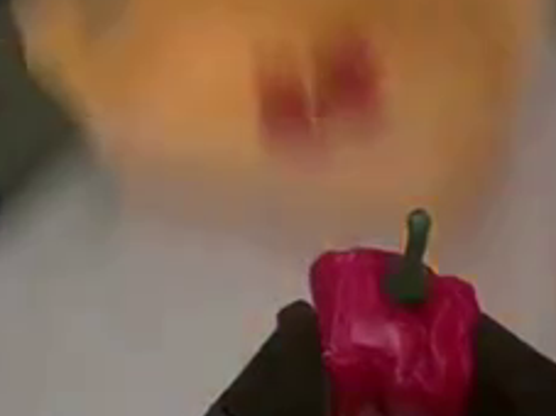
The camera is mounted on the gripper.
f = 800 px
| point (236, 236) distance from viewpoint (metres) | 0.330 |
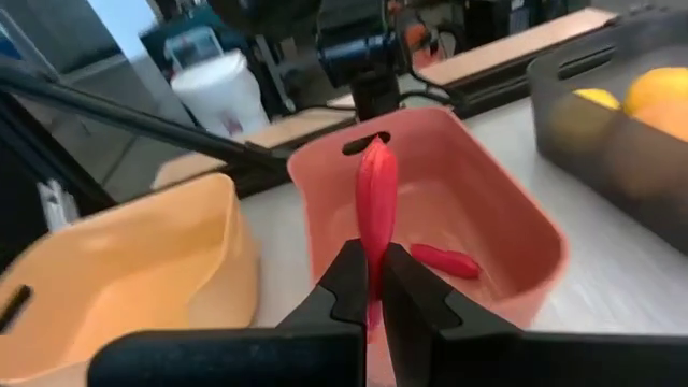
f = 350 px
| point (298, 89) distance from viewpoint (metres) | 2.854 |
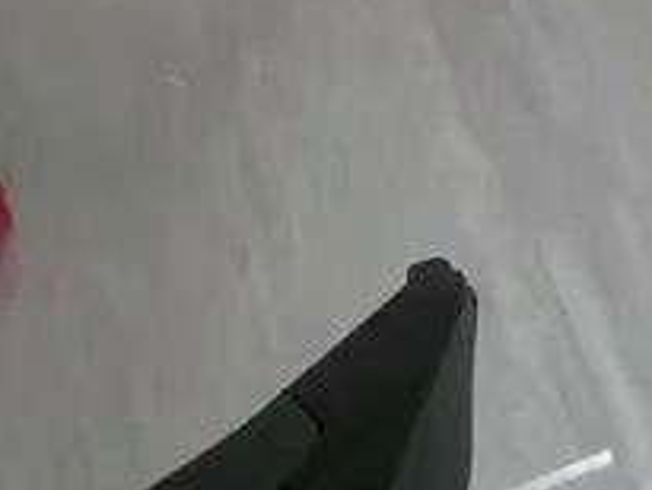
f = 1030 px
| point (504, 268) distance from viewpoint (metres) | 0.264 |
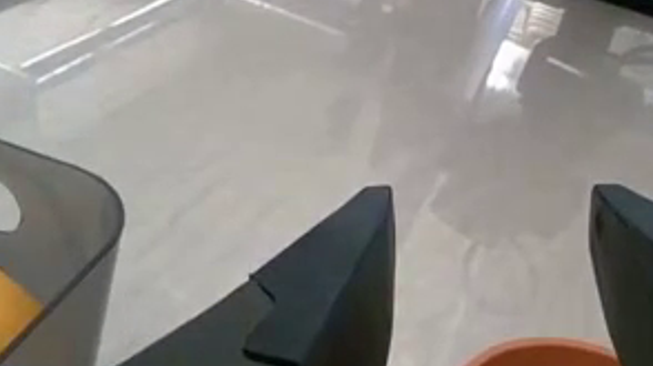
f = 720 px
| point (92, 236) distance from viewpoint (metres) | 0.211 |
